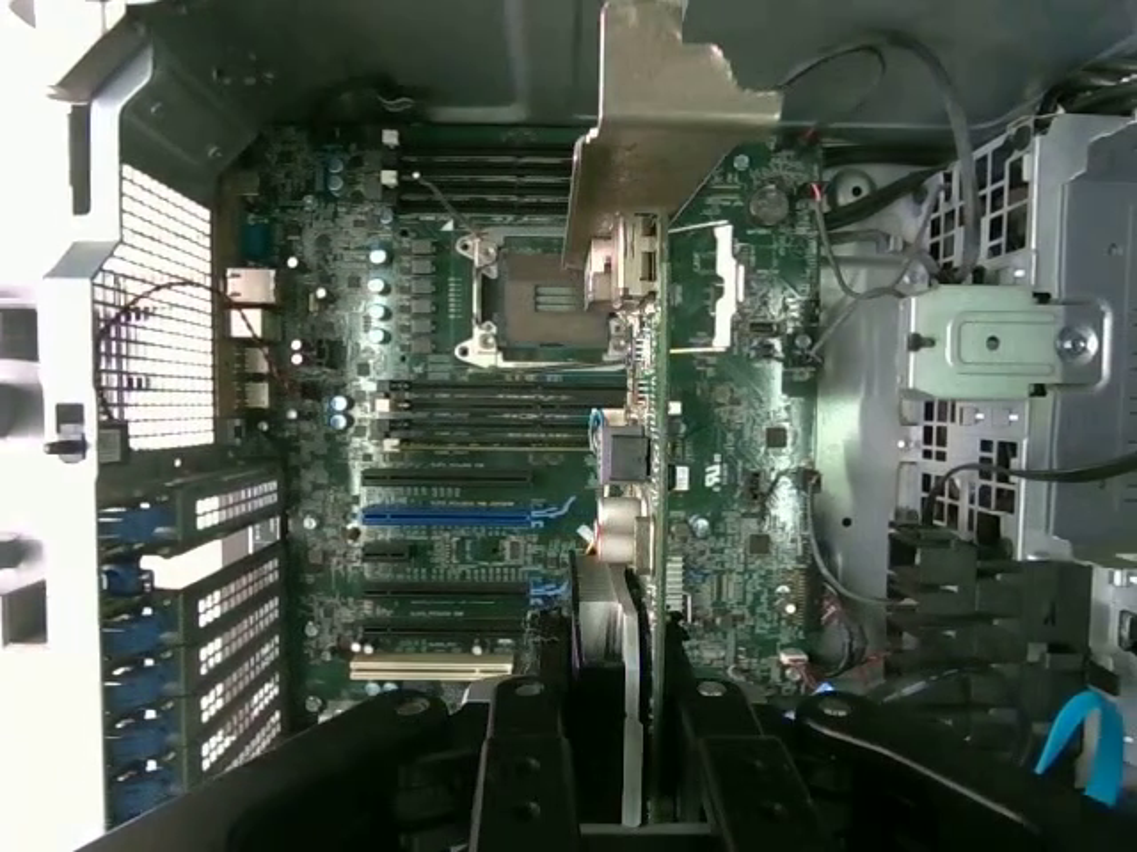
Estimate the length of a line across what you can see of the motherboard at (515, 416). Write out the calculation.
Actual size ≈ 29.1 cm
Edge pixels: (271, 423), (811, 408)
Apparent size = sqrt((811 - 271)^2 + (423 - 408)^2) = 540 px
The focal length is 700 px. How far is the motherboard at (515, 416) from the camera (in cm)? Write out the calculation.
Distance from the camera = focal length * actual size / apparent size = 700 * 29.1 / 540 = 37.7 cm
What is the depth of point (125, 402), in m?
0.266
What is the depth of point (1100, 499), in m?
0.299
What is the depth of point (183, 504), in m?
0.271
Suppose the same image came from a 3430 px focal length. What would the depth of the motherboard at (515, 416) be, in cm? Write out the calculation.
Distance from the camera = focal length * actual size / apparent size = 3430 * 29.1 / 540 = 184.8 cm
